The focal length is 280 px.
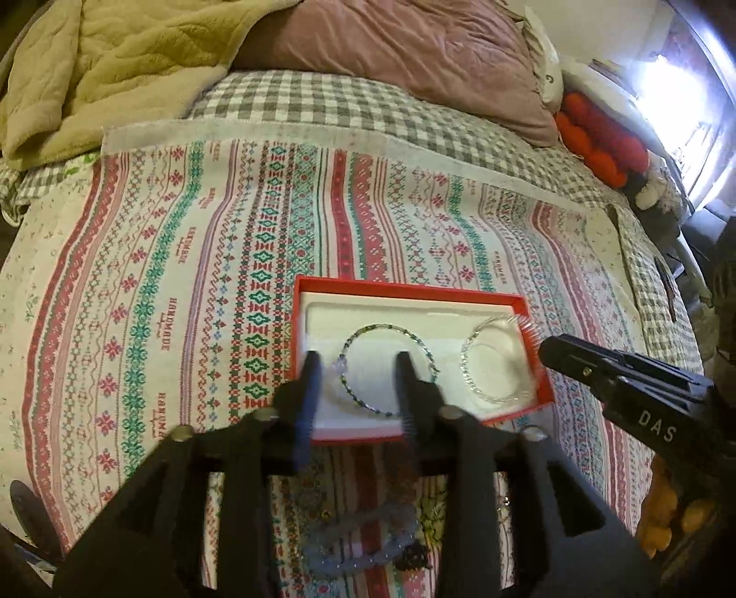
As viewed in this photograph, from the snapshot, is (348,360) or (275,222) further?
(275,222)

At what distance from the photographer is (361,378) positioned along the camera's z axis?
6.13 inches

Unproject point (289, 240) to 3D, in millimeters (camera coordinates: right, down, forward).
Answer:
(-56, -42, 230)

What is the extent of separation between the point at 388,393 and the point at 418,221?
7.74 inches

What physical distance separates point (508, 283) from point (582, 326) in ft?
0.450

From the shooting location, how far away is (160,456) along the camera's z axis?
5.4cm

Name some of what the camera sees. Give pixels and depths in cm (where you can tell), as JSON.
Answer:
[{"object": "dark green beaded bracelet", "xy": [389, 368]}, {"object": "red box", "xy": [410, 291], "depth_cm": 18.0}, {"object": "clear crystal bracelet", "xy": [496, 359]}]

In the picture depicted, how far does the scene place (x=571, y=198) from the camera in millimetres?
474

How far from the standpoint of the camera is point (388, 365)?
163 mm

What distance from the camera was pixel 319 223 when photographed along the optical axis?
0.828 ft

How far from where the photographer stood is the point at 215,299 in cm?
19.0

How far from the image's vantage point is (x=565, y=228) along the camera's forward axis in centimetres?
38.6

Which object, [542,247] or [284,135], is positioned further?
[542,247]

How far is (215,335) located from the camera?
0.176 m

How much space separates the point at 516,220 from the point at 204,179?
1.359ft

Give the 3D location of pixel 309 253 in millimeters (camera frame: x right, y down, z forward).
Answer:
(-38, -30, 231)

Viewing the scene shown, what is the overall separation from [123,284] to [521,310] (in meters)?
0.326
